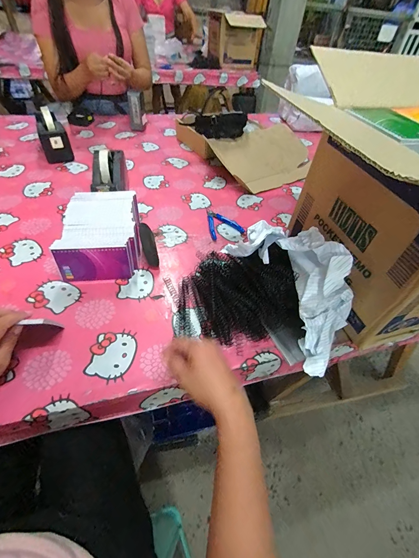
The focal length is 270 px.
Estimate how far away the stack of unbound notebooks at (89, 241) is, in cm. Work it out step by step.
Edge pixels: (49, 247), (140, 247)
Real span across the line of sight ≈ 19.4 cm
Apparent span = 140 - 49 = 91 px
Depth = focal length · real span / apparent span = 270 · 19.4 / 91 = 57.6 cm
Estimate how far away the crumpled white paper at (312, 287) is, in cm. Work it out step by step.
Edge pixels: (228, 244), (321, 377)
Real span across the line of sight ≈ 28.0 cm
Apparent span = √((321 - 228)² + (377 - 244)²) = 162 px
Depth = focal length · real span / apparent span = 270 · 28.0 / 162 = 46.7 cm
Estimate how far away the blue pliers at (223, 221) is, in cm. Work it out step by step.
Edge pixels: (208, 229), (244, 229)
Real span across the line of sight ≈ 9.3 cm
Apparent span = 244 - 208 = 36 px
Depth = focal length · real span / apparent span = 270 · 9.3 / 36 = 69.8 cm
